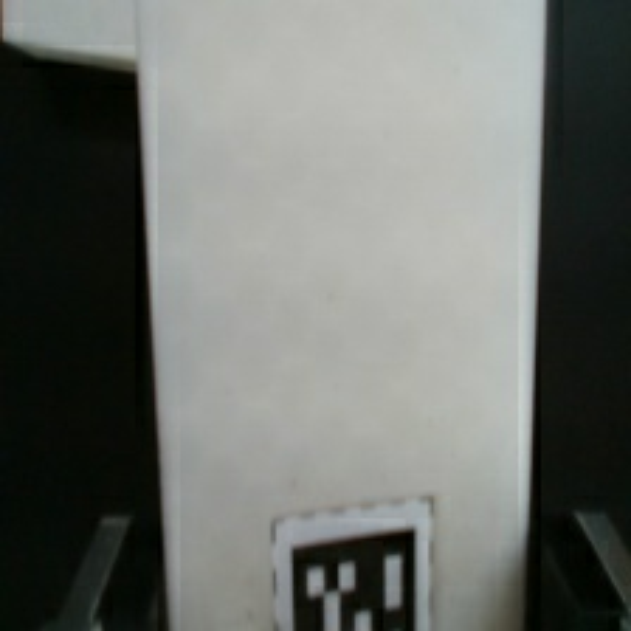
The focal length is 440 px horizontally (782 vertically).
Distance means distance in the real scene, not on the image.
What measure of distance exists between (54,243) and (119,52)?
2.71 inches

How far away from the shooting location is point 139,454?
0.749ft

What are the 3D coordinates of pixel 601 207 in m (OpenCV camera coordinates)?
(0.159, -0.033, 0.252)

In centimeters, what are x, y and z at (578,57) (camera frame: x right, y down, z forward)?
(14.0, -7.7, 24.2)

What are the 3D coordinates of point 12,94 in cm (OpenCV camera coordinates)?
(-14.1, -5.6, 20.4)

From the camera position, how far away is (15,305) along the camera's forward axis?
21.3 cm

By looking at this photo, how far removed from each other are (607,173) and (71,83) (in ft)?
0.92

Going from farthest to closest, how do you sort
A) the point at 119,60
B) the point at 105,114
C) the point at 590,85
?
the point at 590,85 > the point at 105,114 > the point at 119,60

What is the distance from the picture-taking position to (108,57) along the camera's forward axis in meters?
0.18

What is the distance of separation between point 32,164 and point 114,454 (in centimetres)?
8.7

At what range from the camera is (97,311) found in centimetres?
21.9

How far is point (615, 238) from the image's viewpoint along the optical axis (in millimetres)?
255

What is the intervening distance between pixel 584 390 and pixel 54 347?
28.7 cm

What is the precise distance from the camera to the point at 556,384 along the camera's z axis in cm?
25.8

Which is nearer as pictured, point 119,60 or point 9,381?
point 119,60

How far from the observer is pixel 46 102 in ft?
0.68

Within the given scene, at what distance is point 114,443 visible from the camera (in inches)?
8.89

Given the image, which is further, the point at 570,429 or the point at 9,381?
the point at 570,429

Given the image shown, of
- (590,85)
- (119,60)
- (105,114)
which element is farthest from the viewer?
(590,85)

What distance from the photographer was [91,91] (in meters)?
0.21

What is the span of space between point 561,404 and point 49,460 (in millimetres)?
278

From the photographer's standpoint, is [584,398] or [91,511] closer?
[91,511]

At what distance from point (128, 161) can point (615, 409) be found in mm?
282
